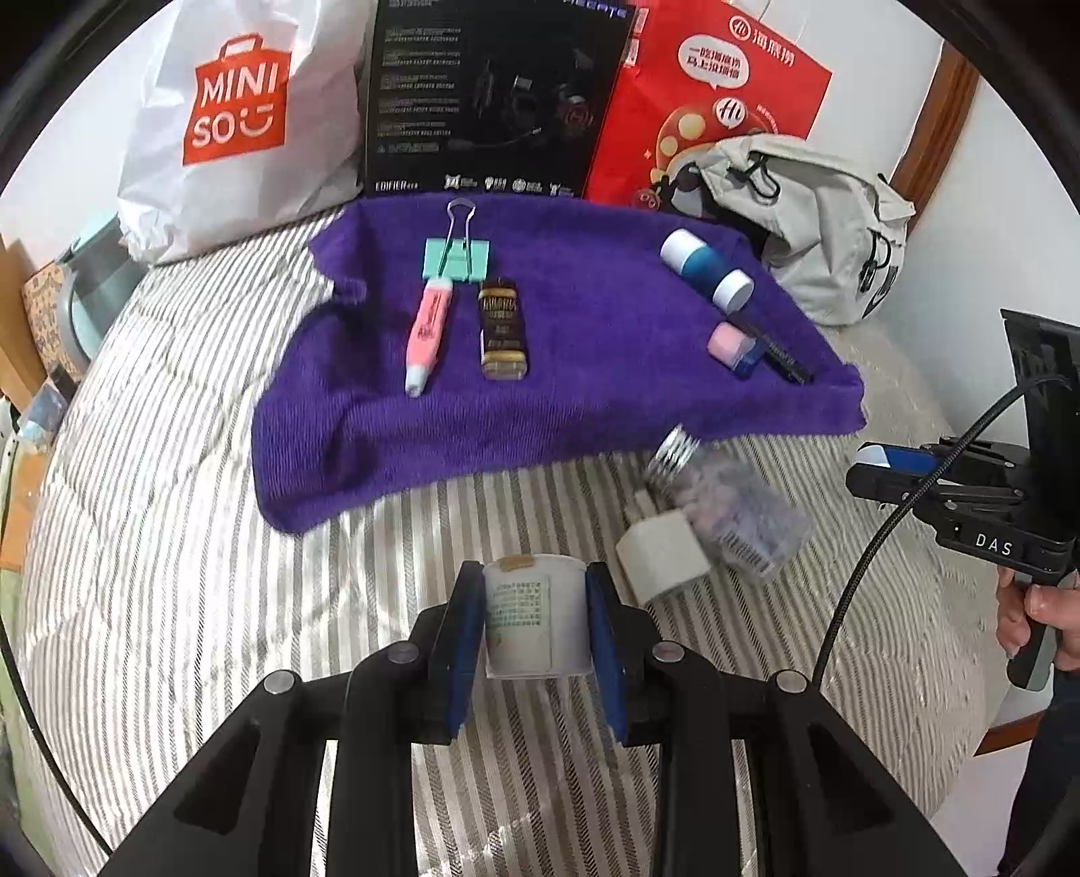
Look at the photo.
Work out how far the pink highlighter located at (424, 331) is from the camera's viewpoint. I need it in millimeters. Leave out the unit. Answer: 199
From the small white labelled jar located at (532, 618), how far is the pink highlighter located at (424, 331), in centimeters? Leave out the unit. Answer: 15.8
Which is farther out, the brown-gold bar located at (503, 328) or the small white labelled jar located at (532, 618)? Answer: brown-gold bar
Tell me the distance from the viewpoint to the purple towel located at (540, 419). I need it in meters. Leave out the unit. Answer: 0.164
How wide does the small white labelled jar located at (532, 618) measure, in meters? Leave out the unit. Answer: 0.026
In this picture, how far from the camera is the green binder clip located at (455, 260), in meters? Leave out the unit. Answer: 0.237
